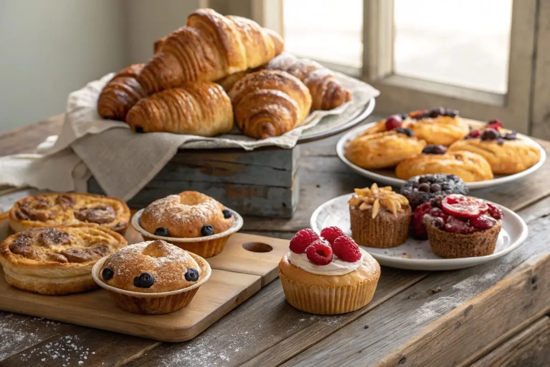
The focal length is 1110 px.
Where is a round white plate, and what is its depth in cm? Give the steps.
Location: (418, 248)
Endpoints: (311, 226), (517, 246)
Apparent span = √((517 - 311)² + (246 - 226)²) = 207 px
True span ≈ 18.4 cm
Distance from the camera = focal length × true span / apparent span = 1110 × 18.4 / 207 = 98.7 cm
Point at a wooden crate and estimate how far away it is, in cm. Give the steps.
Location: (230, 180)
Endpoints: (88, 182), (297, 179)
Apparent span = √((297 - 88)² + (182 - 179)²) = 209 px
True span ≈ 20.3 cm
Distance from the camera = focal length × true span / apparent span = 1110 × 20.3 / 209 = 107.8 cm
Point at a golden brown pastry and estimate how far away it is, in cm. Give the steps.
Location: (208, 50)
Endpoints: (140, 72), (272, 32)
Apparent span = √((272 - 140)² + (72 - 32)²) = 138 px
True span ≈ 13.8 cm
Distance from the camera = focal length × true span / apparent span = 1110 × 13.8 / 138 = 111.0 cm
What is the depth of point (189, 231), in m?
0.952
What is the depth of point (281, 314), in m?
0.904
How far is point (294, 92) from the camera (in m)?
1.112
